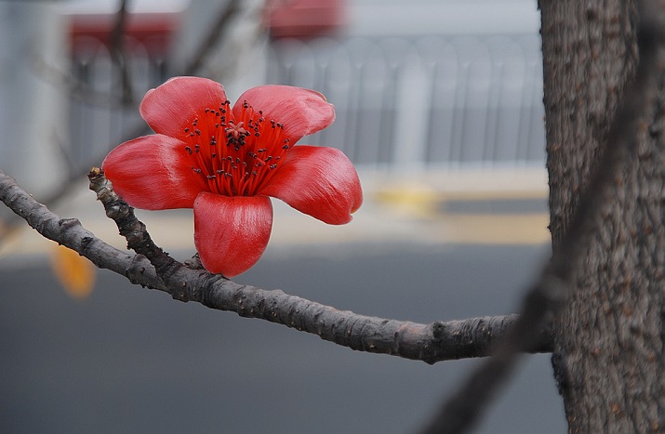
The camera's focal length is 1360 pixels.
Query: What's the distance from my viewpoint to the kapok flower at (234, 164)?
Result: 60.7 centimeters.
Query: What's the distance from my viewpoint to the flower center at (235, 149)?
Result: 61.6 centimeters.
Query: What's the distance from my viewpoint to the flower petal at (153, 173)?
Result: 57.8 centimeters.
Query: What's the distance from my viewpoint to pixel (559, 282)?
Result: 42.2 centimeters.
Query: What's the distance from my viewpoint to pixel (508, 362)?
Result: 42.3 centimeters.
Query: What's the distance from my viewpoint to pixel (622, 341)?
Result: 52.5 centimeters.
